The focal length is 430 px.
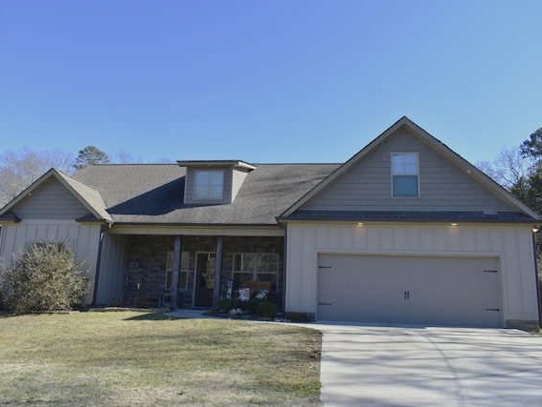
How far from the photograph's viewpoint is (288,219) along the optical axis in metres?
12.9

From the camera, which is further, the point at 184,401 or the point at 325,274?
the point at 325,274

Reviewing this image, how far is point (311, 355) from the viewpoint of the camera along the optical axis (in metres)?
7.67

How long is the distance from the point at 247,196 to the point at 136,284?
535 centimetres

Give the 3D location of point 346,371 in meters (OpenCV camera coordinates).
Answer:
(1.17, 2.61, 6.76)

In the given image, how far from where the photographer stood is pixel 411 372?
22.3 ft

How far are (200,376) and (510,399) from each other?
4113mm

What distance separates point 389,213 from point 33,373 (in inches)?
386

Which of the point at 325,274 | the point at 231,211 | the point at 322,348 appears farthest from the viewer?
the point at 231,211

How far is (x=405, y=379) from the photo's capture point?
6.36 meters

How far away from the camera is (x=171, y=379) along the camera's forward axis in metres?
6.00

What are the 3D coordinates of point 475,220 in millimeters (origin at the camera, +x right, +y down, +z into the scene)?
(5716, 479, 12148)

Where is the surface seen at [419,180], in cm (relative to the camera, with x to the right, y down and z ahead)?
(447, -69, 1308)

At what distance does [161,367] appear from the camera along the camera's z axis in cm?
671

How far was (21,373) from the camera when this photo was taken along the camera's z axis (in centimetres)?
638

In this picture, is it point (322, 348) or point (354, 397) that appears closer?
point (354, 397)

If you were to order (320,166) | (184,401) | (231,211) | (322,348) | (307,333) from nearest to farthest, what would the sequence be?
1. (184,401)
2. (322,348)
3. (307,333)
4. (231,211)
5. (320,166)

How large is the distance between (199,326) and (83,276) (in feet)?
18.3

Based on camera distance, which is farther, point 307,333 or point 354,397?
point 307,333

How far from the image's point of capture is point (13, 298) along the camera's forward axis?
1293 centimetres

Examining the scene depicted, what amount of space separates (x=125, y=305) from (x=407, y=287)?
9.79 m

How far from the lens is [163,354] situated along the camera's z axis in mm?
7623

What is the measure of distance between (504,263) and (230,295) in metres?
8.73
